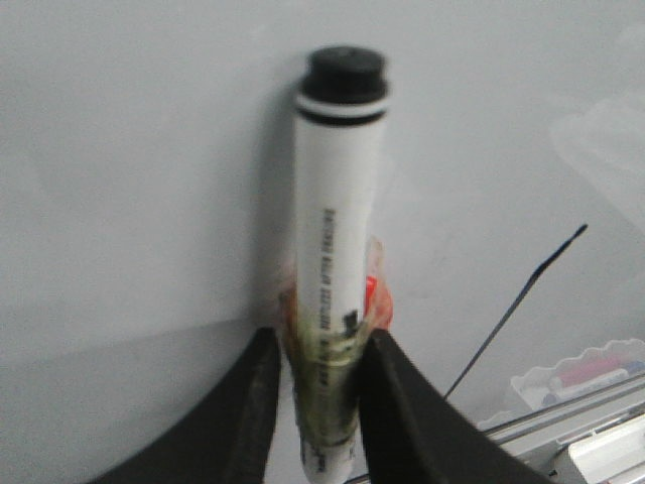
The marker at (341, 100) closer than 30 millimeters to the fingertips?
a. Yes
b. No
b
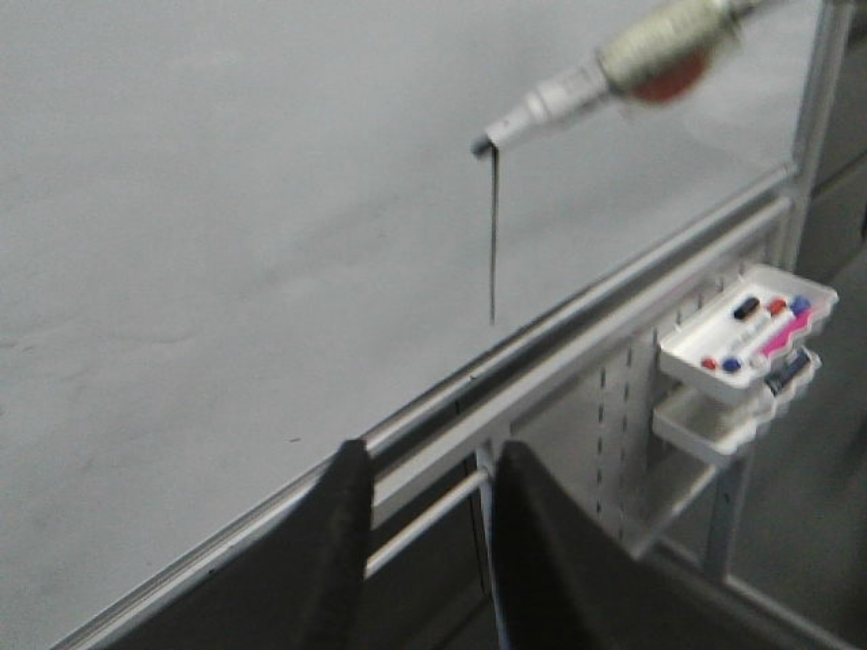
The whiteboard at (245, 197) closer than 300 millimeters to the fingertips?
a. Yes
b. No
a
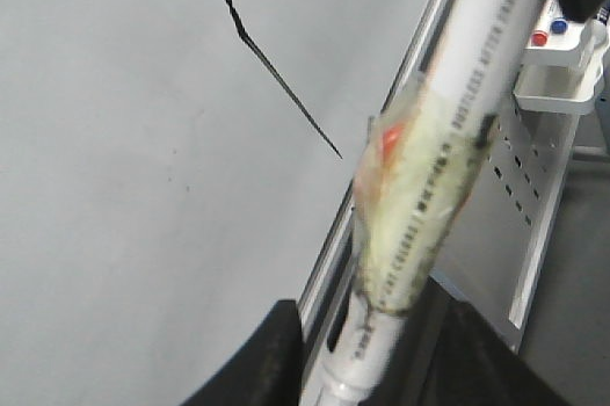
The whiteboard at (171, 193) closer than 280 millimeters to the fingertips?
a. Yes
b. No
a
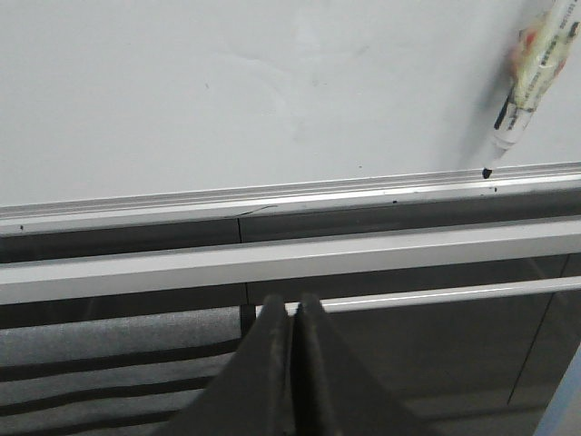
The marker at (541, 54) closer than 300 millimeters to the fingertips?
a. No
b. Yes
b
